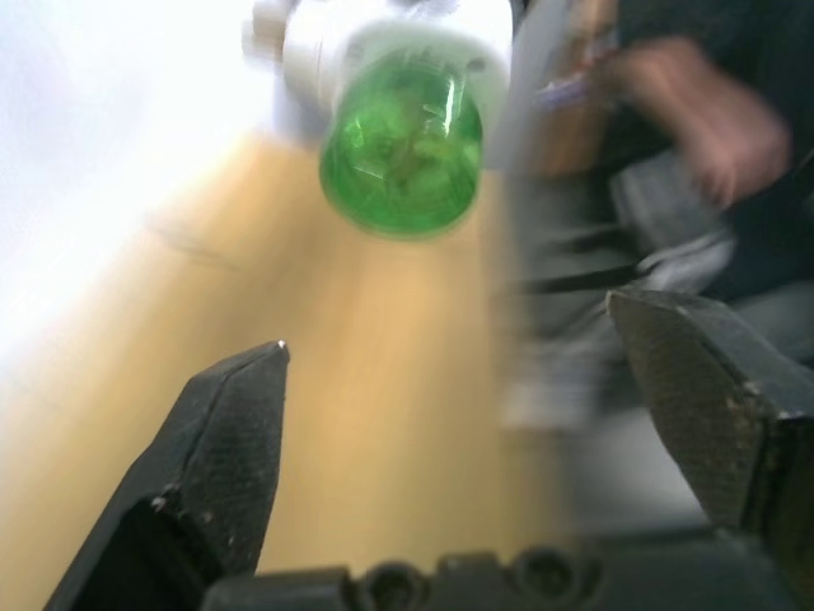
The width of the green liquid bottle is 4 cm.
